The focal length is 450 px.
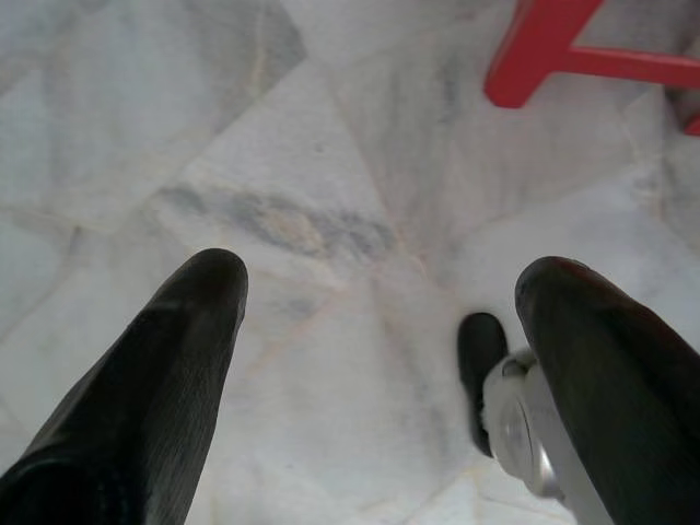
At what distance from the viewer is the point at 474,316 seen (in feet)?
2.060

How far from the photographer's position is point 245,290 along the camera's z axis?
0.346 ft

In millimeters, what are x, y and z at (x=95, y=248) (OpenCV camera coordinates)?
(-412, -19, 710)

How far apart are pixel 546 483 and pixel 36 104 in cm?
97.1

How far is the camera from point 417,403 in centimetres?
63.5

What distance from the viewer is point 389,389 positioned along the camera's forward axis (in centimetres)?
64.0

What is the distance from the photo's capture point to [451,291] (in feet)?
2.118

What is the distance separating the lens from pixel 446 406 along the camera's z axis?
632mm

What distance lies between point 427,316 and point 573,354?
22.55 inches

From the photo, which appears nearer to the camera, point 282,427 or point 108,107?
point 282,427

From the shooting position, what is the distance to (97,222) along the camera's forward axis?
716 mm

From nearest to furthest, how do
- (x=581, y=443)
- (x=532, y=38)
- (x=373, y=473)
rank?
(x=581, y=443), (x=532, y=38), (x=373, y=473)

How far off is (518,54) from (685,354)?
603mm

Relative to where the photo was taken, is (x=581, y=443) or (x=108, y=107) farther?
(x=108, y=107)

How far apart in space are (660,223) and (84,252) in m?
0.883

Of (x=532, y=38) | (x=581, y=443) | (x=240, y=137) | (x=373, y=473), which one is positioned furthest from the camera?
(x=240, y=137)

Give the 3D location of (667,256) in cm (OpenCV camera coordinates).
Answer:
(45.4, -0.6, 62.8)

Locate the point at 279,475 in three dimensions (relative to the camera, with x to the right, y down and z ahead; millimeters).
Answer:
(-105, 315, 644)

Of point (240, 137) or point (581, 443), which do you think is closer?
point (581, 443)

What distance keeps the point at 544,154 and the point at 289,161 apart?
0.385 meters

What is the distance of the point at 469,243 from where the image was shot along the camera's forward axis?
2.133 ft

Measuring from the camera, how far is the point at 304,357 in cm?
65.5

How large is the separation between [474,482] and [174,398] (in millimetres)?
662
